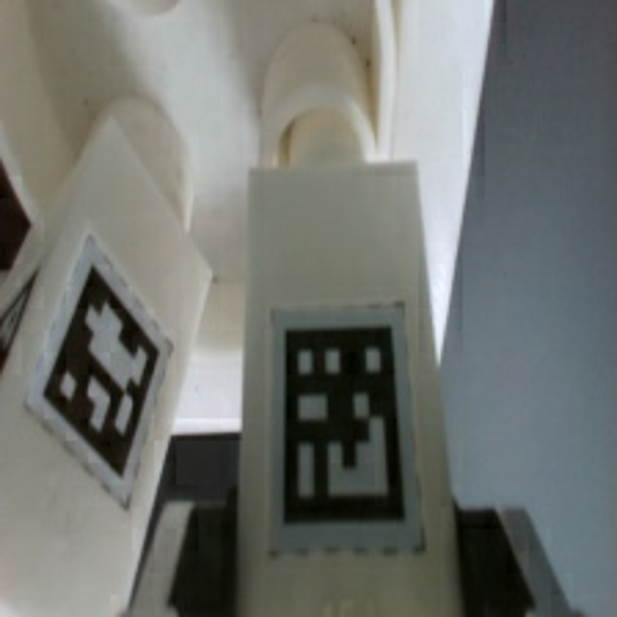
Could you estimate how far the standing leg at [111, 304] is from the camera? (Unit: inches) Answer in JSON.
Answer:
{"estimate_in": 4.1}
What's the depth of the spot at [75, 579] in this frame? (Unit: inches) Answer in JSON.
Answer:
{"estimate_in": 3.5}
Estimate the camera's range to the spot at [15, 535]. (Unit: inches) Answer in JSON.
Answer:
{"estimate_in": 3.2}
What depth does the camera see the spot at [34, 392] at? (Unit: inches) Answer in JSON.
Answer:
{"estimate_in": 3.4}
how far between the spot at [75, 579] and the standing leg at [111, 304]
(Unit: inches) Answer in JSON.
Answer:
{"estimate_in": 1.4}
